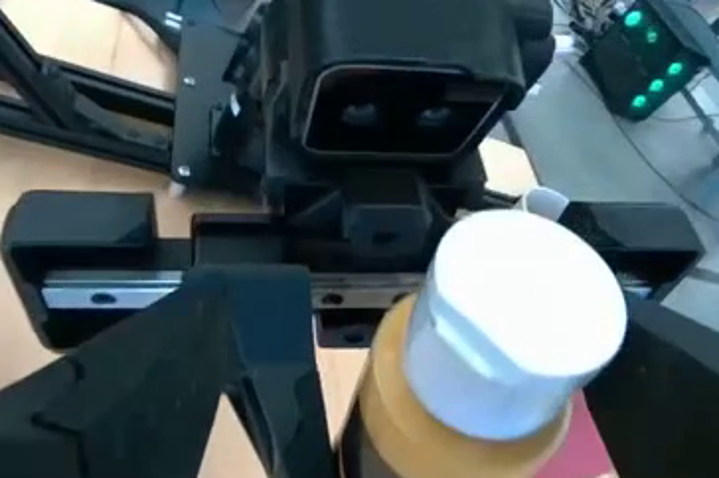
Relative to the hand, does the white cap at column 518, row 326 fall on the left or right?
right
